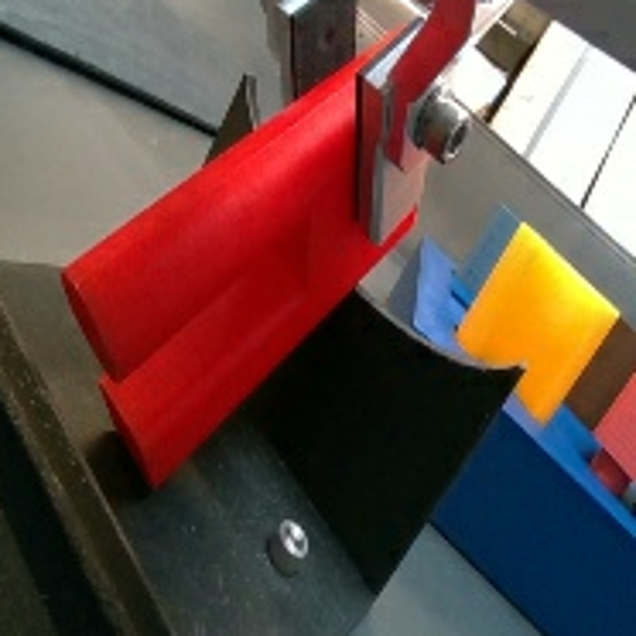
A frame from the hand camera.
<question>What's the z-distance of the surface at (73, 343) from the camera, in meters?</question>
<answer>0.151 m</answer>
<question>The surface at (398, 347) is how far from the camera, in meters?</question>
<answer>0.159 m</answer>
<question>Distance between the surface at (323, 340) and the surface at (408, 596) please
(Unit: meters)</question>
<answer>0.075 m</answer>
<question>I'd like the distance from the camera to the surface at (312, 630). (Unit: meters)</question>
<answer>0.139 m</answer>
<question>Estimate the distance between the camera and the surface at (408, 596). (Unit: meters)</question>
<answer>0.187 m</answer>
